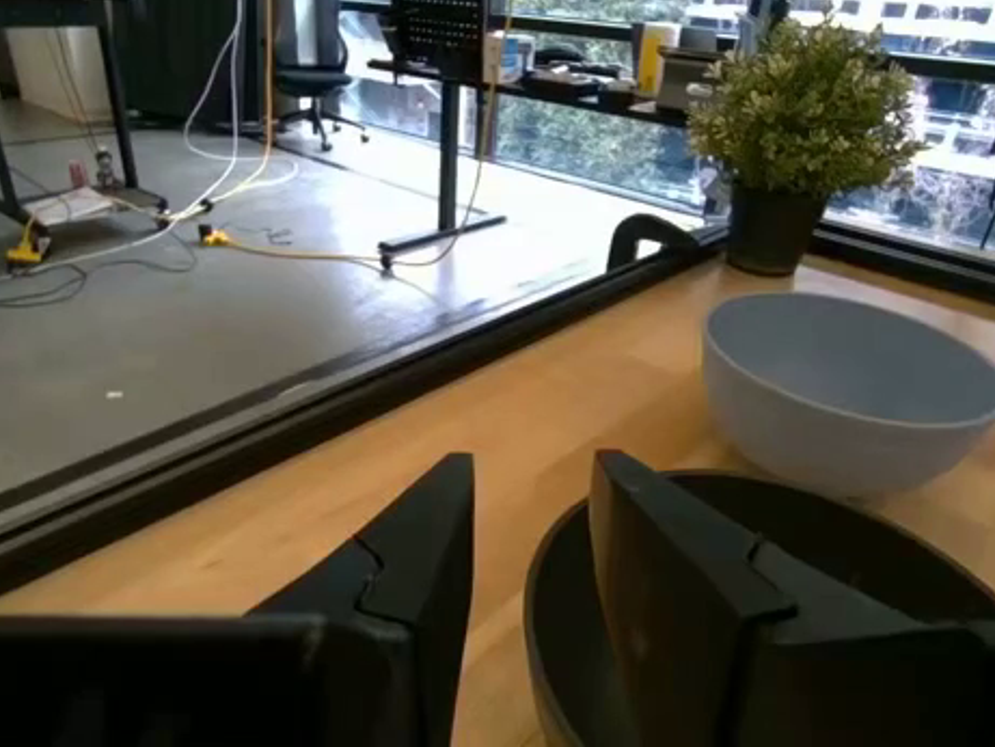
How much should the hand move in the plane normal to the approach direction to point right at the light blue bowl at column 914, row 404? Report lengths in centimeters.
right by 24.8 centimeters and down by 10.5 centimeters
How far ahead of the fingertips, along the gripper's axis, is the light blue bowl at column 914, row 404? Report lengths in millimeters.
280 millimeters
